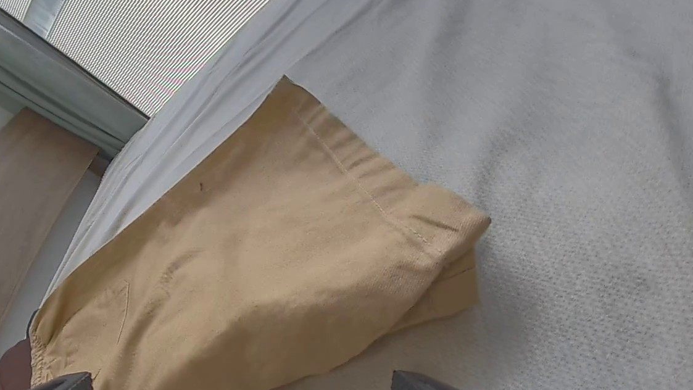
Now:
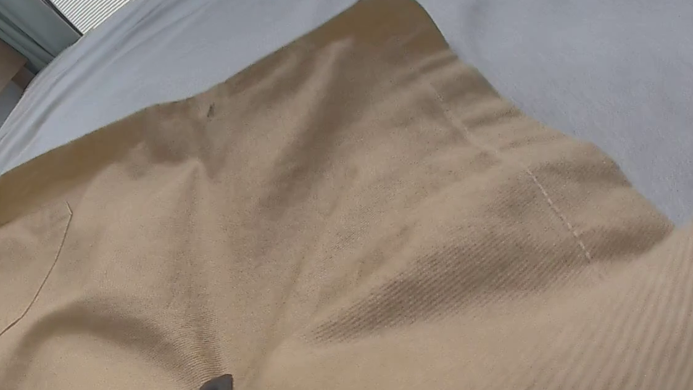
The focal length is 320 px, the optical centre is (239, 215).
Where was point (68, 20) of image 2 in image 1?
[134, 107]
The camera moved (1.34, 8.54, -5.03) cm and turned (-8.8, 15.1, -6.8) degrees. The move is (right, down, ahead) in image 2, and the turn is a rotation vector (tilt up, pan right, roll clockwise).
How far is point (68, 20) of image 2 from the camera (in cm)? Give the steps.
In image 1: (134, 107)
Lens distortion: too large to triangulate
Depth ≈ 109.6 cm
